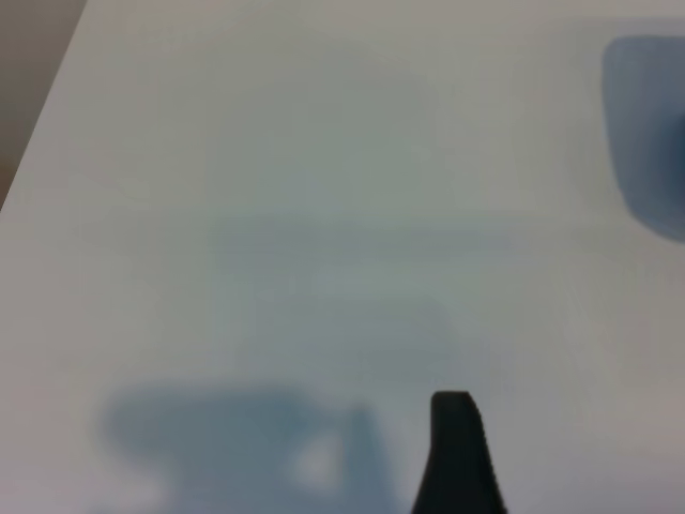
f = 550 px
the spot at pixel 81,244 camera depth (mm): 276
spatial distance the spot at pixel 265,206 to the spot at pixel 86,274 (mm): 92
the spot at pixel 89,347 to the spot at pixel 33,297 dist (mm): 40
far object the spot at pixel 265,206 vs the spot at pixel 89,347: spot at pixel 265,206
